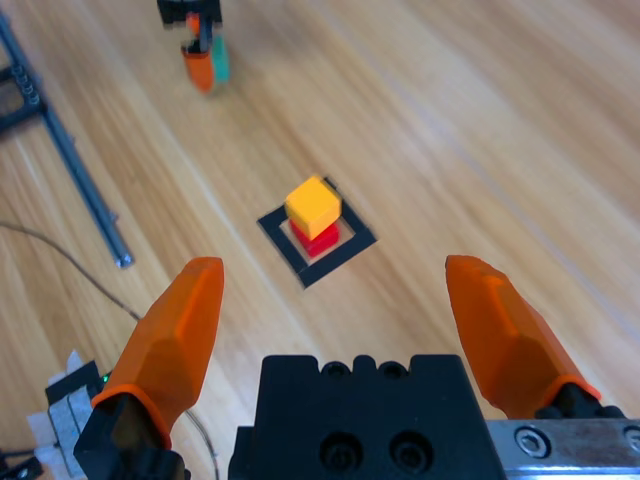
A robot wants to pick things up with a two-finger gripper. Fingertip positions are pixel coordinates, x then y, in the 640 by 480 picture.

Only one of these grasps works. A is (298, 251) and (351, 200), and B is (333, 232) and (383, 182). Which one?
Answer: A

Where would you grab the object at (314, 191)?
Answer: [[282, 232], [341, 193]]

